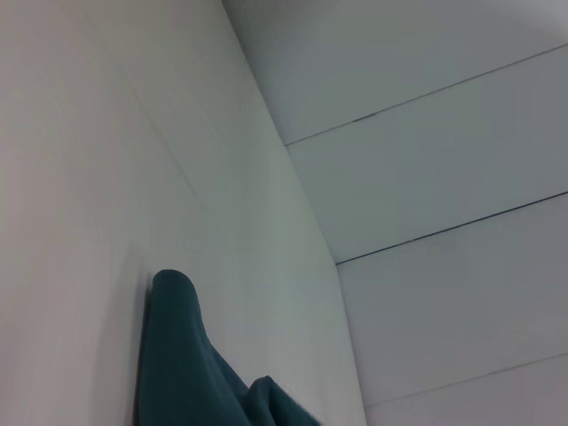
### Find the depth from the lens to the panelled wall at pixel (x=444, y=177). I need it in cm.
Estimated at 119 cm.

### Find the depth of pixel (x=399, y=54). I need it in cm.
Estimated at 101 cm.

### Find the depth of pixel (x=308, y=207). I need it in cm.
Estimated at 121 cm.

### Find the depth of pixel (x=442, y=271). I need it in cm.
Estimated at 122 cm.

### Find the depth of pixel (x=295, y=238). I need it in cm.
Estimated at 93 cm.

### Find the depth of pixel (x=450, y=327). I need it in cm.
Estimated at 113 cm.

